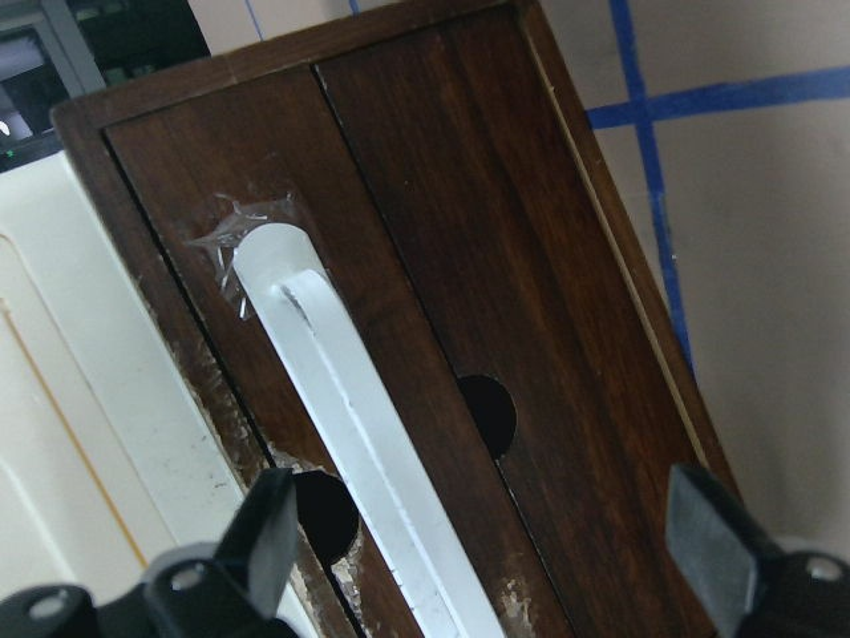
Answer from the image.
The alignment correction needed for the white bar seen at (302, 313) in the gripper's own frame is 5.8 cm left and 2.8 cm up.
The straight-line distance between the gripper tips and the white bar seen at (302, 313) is 8.6 cm.
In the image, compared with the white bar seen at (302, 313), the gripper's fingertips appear lower.
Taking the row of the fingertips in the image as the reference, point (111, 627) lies below it.
